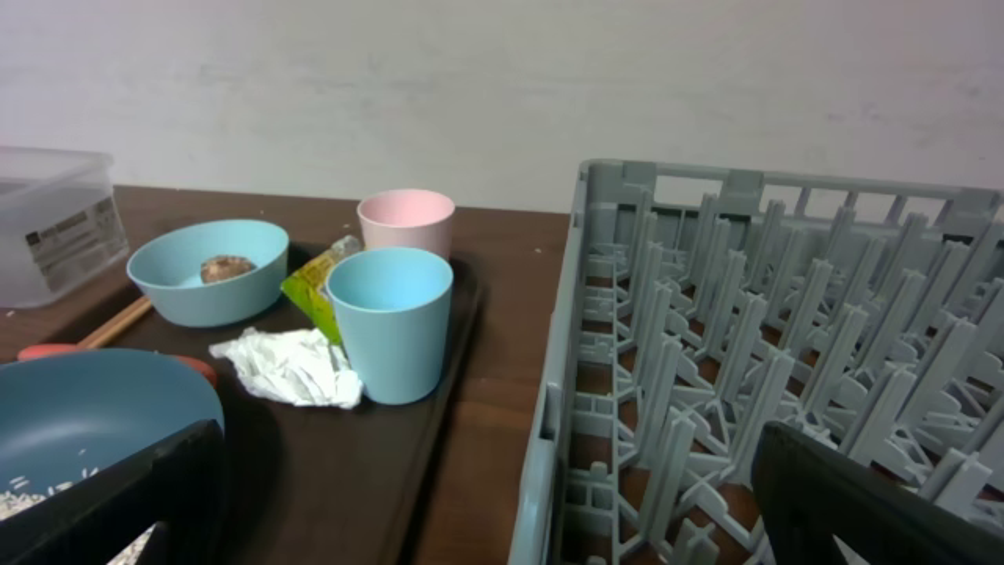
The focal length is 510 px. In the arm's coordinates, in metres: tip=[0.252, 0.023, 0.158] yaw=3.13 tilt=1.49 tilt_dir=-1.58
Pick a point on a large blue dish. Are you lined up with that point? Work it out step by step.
Large blue dish: at (91, 402)
Going straight down, the gripper lands: below the image
Offset right in the image ≈ -0.238 m
Offset up in the image ≈ 0.153 m
Image right, in the arm's axes = (cos(yaw), sin(yaw)) = (cos(3.13), sin(3.13)) = (-1.000, 0.012)
Image up, in the arm's axes = (-sin(yaw), cos(yaw)) = (-0.012, -1.000)
Move = offset right × image right + offset up × image up = -0.238 × (-1.000, 0.012) + 0.153 × (-0.012, -1.000) = (0.236, -0.156) m
Target = tip + move = (0.252, 0.023) + (0.236, -0.156) = (0.488, -0.133) m
Length of the move = √(0.236² + (-0.156)²) = 0.283 m
Lined up (within 0.02 m)? 0.283 ≥ 0.02, so no
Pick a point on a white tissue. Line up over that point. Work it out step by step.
White tissue: at (294, 371)
Going straight down, the gripper lands: below the image
Offset right in the image ≈ -0.132 m
Offset up in the image ≈ 0.188 m
Image right, in the arm's axes = (cos(yaw), sin(yaw)) = (cos(3.13), sin(3.13)) = (-1.000, 0.012)
Image up, in the arm's axes = (-sin(yaw), cos(yaw)) = (-0.012, -1.000)
Move = offset right × image right + offset up × image up = -0.132 × (-1.000, 0.012) + 0.188 × (-0.012, -1.000) = (0.130, -0.190) m
Target = tip + move = (0.252, 0.023) + (0.130, -0.190) = (0.382, -0.167) m
Length of the move = √(0.130² + (-0.190)²) = 0.230 m
Lined up before moving (within 0.02 m)? 0.230 ≥ 0.02, so no
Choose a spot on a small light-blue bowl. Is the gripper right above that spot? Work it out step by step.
Small light-blue bowl: at (193, 303)
Going straight down, the gripper lands: below the image
Offset right in the image ≈ -0.227 m
Offset up in the image ≈ 0.249 m
Image right, in the arm's axes = (cos(yaw), sin(yaw)) = (cos(3.13), sin(3.13)) = (-1.000, 0.012)
Image up, in the arm's axes = (-sin(yaw), cos(yaw)) = (-0.012, -1.000)
Move = offset right × image right + offset up × image up = -0.227 × (-1.000, 0.012) + 0.249 × (-0.012, -1.000) = (0.224, -0.252) m
Target = tip + move = (0.252, 0.023) + (0.224, -0.252) = (0.476, -0.229) m
Length of the move = √(0.224² + (-0.252)²) = 0.337 m
Lined up (within 0.02 m)? 0.337 ≥ 0.02, so no
